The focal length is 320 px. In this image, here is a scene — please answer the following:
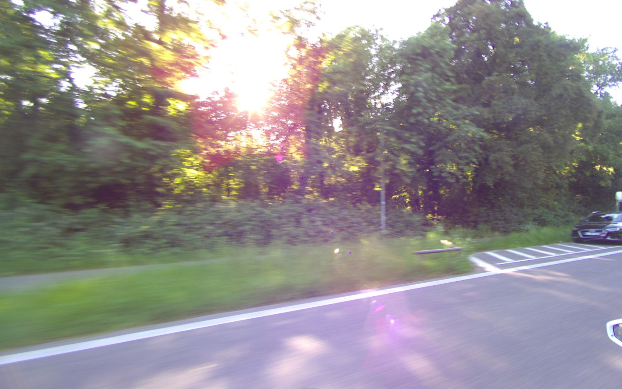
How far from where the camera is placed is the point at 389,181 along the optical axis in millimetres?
18559

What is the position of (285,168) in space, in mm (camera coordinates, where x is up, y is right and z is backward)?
(1472, -1513, -17212)

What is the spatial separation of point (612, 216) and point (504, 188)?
21.2ft

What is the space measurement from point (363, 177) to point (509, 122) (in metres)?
9.48

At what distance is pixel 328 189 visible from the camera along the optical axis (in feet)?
64.0

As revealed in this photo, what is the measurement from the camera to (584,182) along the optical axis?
32863 mm

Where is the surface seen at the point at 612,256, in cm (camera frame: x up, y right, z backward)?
(-172, 901, -963)

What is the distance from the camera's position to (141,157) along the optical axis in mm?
10986

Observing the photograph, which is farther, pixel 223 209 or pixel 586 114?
pixel 586 114

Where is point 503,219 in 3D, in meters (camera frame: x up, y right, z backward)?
(-1.42, 12.44, -20.85)

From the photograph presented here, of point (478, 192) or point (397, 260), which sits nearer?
point (397, 260)

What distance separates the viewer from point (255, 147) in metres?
17.2

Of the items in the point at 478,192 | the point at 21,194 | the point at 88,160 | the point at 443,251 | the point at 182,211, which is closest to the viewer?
the point at 443,251

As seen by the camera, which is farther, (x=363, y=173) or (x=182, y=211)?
(x=363, y=173)

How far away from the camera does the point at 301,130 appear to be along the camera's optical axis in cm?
1567

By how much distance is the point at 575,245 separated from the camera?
1268 centimetres

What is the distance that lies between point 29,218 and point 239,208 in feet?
21.8

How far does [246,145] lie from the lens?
16.5 m

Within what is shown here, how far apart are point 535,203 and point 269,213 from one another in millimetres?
22415

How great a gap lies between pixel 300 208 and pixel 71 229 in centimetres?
827

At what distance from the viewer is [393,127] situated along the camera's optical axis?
15.4 metres

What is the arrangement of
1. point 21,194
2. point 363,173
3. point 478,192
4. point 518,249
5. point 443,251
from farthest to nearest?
1. point 478,192
2. point 363,173
3. point 518,249
4. point 21,194
5. point 443,251

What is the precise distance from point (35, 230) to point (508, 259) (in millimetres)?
13748
